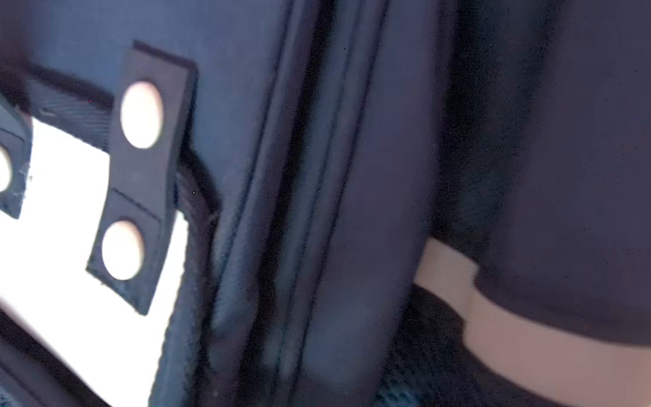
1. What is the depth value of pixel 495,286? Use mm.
69 mm.
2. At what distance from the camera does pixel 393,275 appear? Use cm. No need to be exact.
8 cm.
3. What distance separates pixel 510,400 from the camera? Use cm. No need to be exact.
7 cm.
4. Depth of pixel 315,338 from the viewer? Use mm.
89 mm.
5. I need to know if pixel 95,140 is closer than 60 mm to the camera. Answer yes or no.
No.
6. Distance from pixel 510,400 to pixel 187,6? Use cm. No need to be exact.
9 cm.
